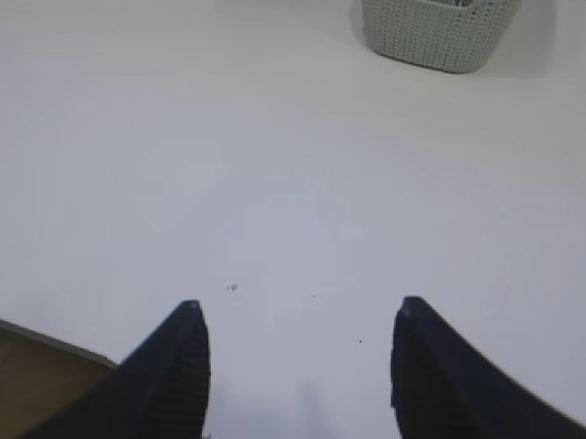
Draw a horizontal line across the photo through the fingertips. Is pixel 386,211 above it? Yes.
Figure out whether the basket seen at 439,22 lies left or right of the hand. My answer: right.
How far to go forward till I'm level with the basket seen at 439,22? About 414 mm along the axis.
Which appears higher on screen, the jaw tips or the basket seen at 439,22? The basket seen at 439,22 is higher in the picture.
